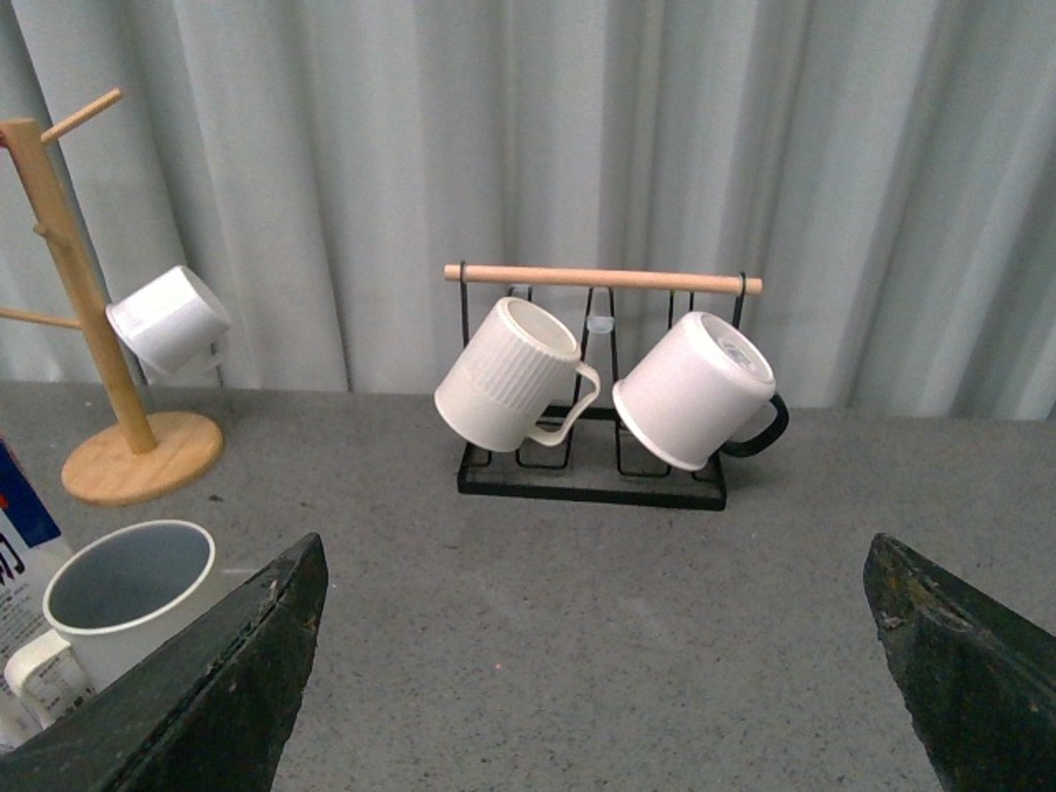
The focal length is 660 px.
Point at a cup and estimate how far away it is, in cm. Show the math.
Pixel: (518, 362)
Opposite edges: (474, 444), (563, 327)
Span in the image = sqrt((563 - 474)^2 + (444 - 327)^2) = 147 px
Real span ≈ 11.3 cm
Depth = focal length * real span / span in the image = 660 * 11.3 / 147 = 50.7 cm
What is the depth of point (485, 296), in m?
0.556
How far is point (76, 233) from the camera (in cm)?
48.1
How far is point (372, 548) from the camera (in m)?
0.496
